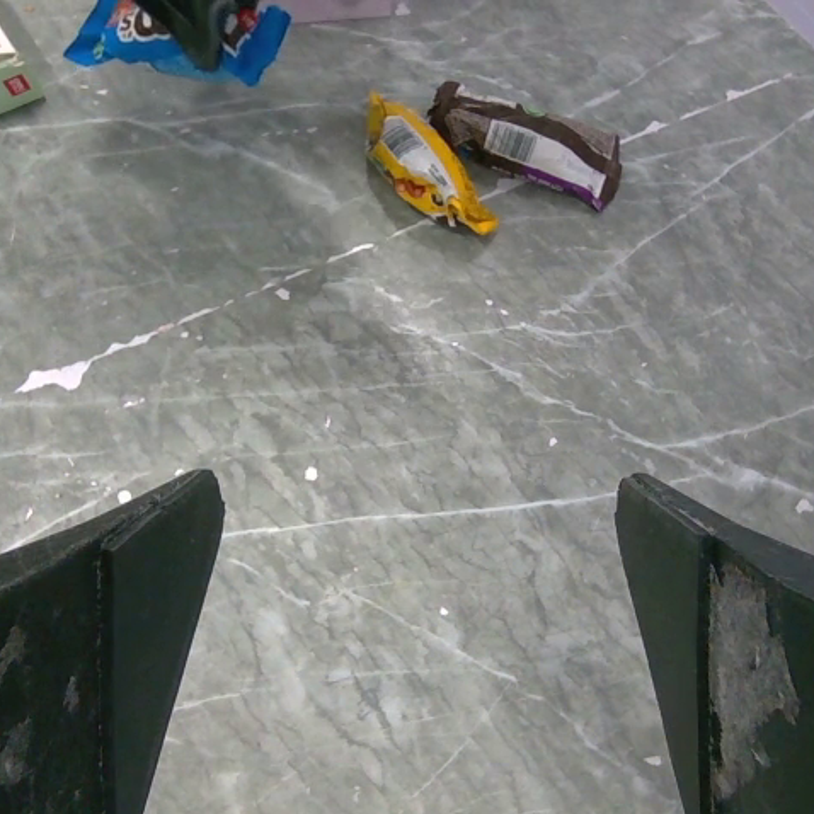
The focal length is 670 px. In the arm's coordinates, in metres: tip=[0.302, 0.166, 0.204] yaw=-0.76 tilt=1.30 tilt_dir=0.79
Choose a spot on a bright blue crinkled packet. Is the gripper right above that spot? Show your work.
Bright blue crinkled packet: at (118, 29)
Where the gripper would land: (412, 599)
Error right in the picture: about -0.175 m
Error up in the picture: about 0.302 m
Picture right, in the arm's axes = (cos(yaw), sin(yaw)) = (cos(-0.76), sin(-0.76)) = (0.725, -0.689)
Picture up, in the arm's axes = (-sin(yaw), cos(yaw)) = (0.689, 0.725)
Move = error right * picture right + error up * picture up = -0.175 * (0.725, -0.689) + 0.302 * (0.689, 0.725) = (0.081, 0.340) m
Target = tip + move = (0.302, 0.166) + (0.081, 0.340) = (0.383, 0.506) m
Length of the move = sqrt(0.081^2 + 0.340^2) = 0.350 m
Lined up (within 0.02 m)? 0.350 >= 0.02, so no
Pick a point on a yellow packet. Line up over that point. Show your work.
Yellow packet: at (428, 177)
Where the gripper would land: (412, 599)
Error right in the picture: about 0.004 m
Error up in the picture: about 0.233 m
Picture right, in the arm's axes = (cos(yaw), sin(yaw)) = (cos(-0.76), sin(-0.76)) = (0.725, -0.689)
Picture up, in the arm's axes = (-sin(yaw), cos(yaw)) = (0.689, 0.725)
Move = error right * picture right + error up * picture up = 0.004 * (0.725, -0.689) + 0.233 * (0.689, 0.725) = (0.163, 0.166) m
Target = tip + move = (0.302, 0.166) + (0.163, 0.166) = (0.465, 0.332) m
Length of the move = sqrt(0.163^2 + 0.166^2) = 0.233 m
Lined up before moving (within 0.02 m)? 0.233 >= 0.02, so no
